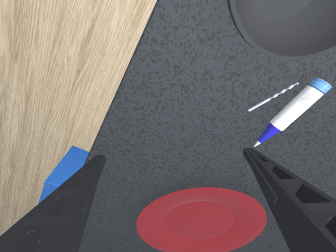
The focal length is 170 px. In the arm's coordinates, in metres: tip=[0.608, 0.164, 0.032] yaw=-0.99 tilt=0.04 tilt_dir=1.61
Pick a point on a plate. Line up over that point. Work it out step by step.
Plate: at (201, 220)
Spot straight below the gripper: (172, 96)
Gap right in the image ≈ 0.049 m
Gap up in the image ≈ -0.237 m
Image right, in the arm's axes = (cos(yaw), sin(yaw)) = (cos(-0.99), sin(-0.99)) = (0.549, -0.836)
Image up, in the arm's axes = (-sin(yaw), cos(yaw)) = (0.836, 0.549)
Move = gap right * image right + gap up * image up = 0.049 * (0.549, -0.836) + (-0.237) * (0.836, 0.549) = (-0.171, -0.171) m
New position = tip + move = (0.608, 0.164) + (-0.171, -0.171) = (0.437, -0.007) m
Distance to move = sqrt((-0.171)^2 + (-0.171)^2) = 0.242 m
Already lined up (within 0.02 m)? 0.242 >= 0.02, so no
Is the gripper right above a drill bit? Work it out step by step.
Drill bit: at (270, 99)
Spot straight below the gripper: (172, 96)
Gap right in the image ≈ 0.104 m
Gap up in the image ≈ -0.005 m
Image right, in the arm's axes = (cos(yaw), sin(yaw)) = (cos(-0.99), sin(-0.99)) = (0.549, -0.836)
Image up, in the arm's axes = (-sin(yaw), cos(yaw)) = (0.836, 0.549)
Move = gap right * image right + gap up * image up = 0.104 * (0.549, -0.836) + (-0.005) * (0.836, 0.549) = (0.053, -0.090) m
New position = tip + move = (0.608, 0.164) + (0.053, -0.090) = (0.661, 0.074) m
Distance to move = sqrt(0.053^2 + (-0.090)^2) = 0.104 m
Lined up (within 0.02 m)? 0.104 >= 0.02, so no
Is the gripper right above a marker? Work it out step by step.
Marker: at (295, 108)
Spot straight below the gripper: (172, 96)
Gap right in the image ≈ 0.126 m
Gap up in the image ≈ -0.011 m
Image right, in the arm's axes = (cos(yaw), sin(yaw)) = (cos(-0.99), sin(-0.99)) = (0.549, -0.836)
Image up, in the arm's axes = (-sin(yaw), cos(yaw)) = (0.836, 0.549)
Move = gap right * image right + gap up * image up = 0.126 * (0.549, -0.836) + (-0.011) * (0.836, 0.549) = (0.060, -0.111) m
New position = tip + move = (0.608, 0.164) + (0.060, -0.111) = (0.668, 0.053) m
Distance to move = sqrt(0.060^2 + (-0.111)^2) = 0.126 m
Lined up (within 0.02 m)? 0.126 >= 0.02, so no
